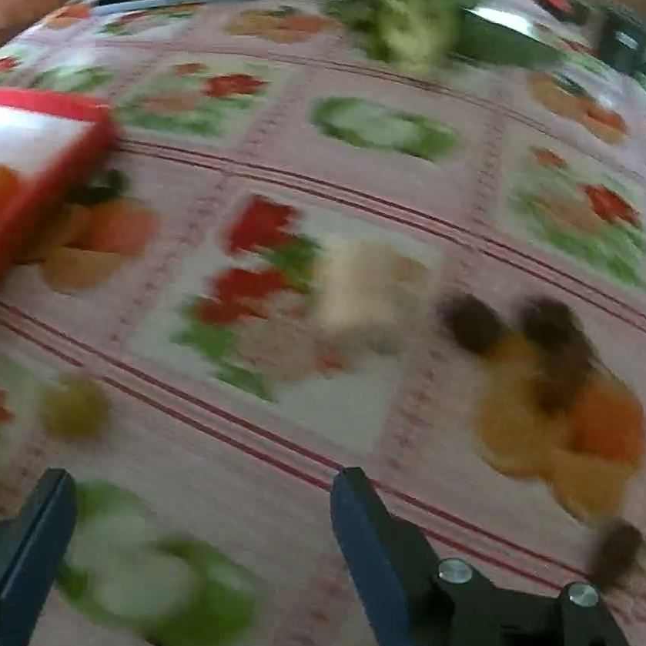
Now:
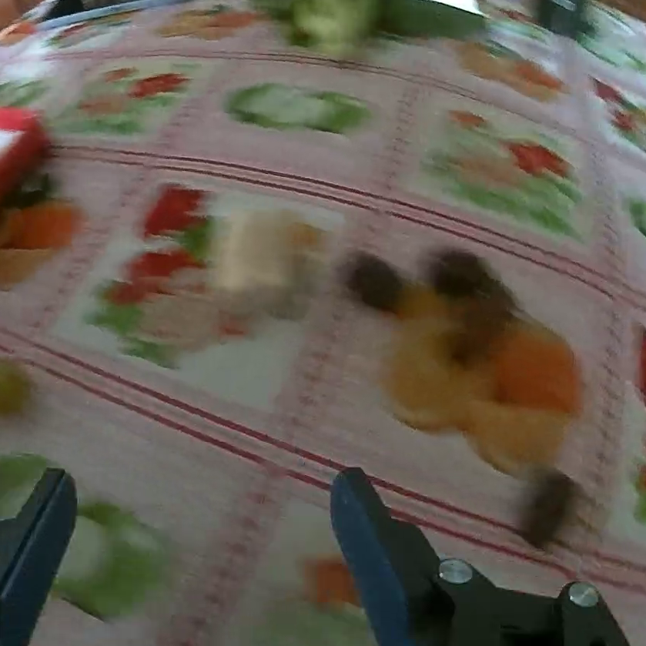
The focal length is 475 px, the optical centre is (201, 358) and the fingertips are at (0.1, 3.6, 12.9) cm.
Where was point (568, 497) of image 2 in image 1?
[631, 545]
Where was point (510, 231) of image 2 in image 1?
[587, 278]
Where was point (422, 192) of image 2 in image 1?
[508, 230]
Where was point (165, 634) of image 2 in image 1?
out of view
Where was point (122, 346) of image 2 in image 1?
[210, 370]
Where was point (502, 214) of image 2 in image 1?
[580, 260]
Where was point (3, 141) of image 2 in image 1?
[67, 129]
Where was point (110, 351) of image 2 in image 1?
[197, 374]
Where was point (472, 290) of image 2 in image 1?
[558, 338]
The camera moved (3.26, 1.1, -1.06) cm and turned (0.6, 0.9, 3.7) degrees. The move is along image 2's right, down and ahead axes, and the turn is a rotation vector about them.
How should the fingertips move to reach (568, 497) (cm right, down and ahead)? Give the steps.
Match in image 1: (631, 545)
Lens distortion: too large to triangulate
Depth ≈ 12.5 cm
Right of the camera ≈ 12.9 cm
Down from the camera ≈ 4.9 cm
From the fingertips = (right, down, depth) − fingertips = (12.9, 4.9, 12.5) − (0.1, 3.6, 12.9) = (12.8, 1.3, -0.4) cm
Between the fingers? no
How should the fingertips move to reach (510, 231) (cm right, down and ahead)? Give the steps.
Match in image 1: (587, 278)
Lens distortion: too large to triangulate
Depth ≈ 17.4 cm
Right of the camera ≈ 13.8 cm
Down from the camera ≈ -5.7 cm
From the fingertips = (right, down, depth) − fingertips = (13.8, -5.7, 17.4) − (0.1, 3.6, 12.9) = (13.7, -9.3, 4.5) cm
Between the fingers? no
